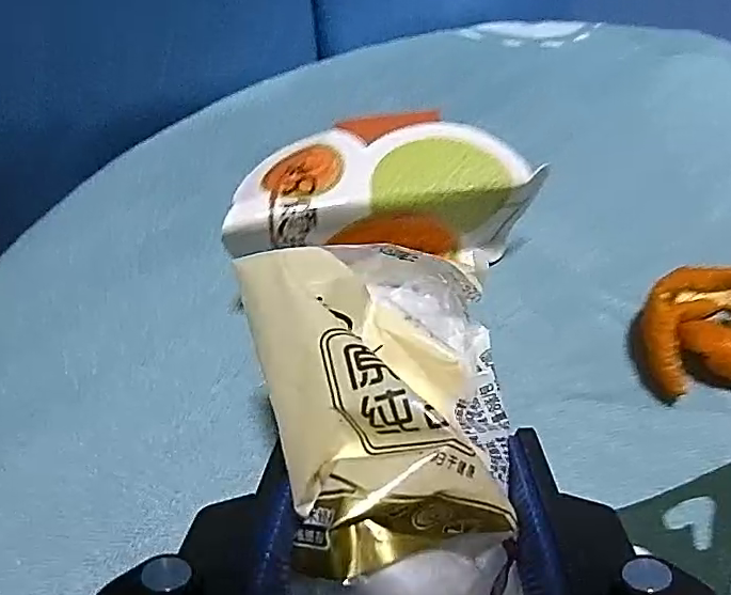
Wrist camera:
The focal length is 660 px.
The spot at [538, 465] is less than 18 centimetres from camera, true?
yes
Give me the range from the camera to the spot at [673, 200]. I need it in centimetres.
Depth: 19.9 centimetres.
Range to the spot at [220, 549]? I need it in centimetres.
Roughly 8.5 centimetres from the viewpoint.
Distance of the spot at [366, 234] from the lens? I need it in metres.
Maybe 0.167 metres.
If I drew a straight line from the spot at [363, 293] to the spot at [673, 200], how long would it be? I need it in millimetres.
The distance is about 135 millimetres.
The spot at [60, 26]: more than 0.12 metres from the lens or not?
yes
